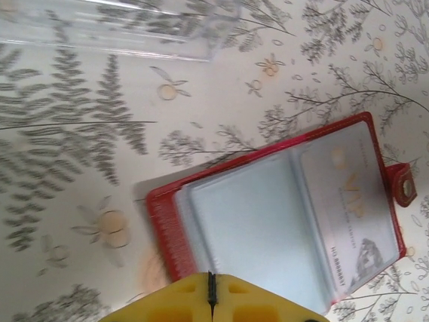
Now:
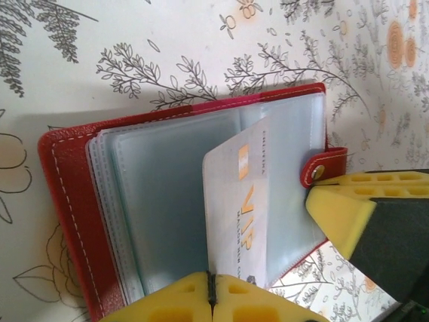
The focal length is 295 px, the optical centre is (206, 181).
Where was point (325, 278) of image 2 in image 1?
[404, 289]
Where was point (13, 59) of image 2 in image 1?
[110, 163]
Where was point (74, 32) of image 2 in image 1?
[142, 134]
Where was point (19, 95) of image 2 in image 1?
[116, 185]
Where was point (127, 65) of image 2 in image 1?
[179, 145]
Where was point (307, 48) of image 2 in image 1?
[338, 78]
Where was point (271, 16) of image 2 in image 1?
[295, 65]
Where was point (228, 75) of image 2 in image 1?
[261, 127]
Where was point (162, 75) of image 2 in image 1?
[207, 144]
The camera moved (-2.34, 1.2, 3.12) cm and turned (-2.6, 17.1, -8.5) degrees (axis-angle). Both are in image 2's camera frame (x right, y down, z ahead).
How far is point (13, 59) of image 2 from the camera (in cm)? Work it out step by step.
In image 1: (110, 163)
Lens distortion: small
Without the rotation = (110, 163) rotated by (2.6, -17.1, 8.5) degrees = (4, 122)
Disparity in y = 122 - 59 = 63 px
Pixels from centre = 122 - 181 = -59 px
Depth = (focal length × move down - pixels from centre × move ahead) / disparity = (295 × 1.2 - (-59) × 3.12) / 63 = (354 - (-184.08)) / 63 = 538.08 / 63 = 8.5 cm
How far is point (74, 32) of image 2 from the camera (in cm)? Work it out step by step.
In image 1: (142, 134)
Lens distortion: small
Without the rotation = (142, 134) rotated by (2.6, -17.1, 8.5) degrees = (50, 97)
Disparity in y = 97 - 32 = 65 px
Pixels from centre = 97 - 181 = -84 px
Depth = (focal length × move down - pixels from centre × move ahead) / disparity = (295 × 1.2 - (-84) × 3.12) / 65 = (354 - (-262.08)) / 65 = 616.08 / 65 = 9.5 cm
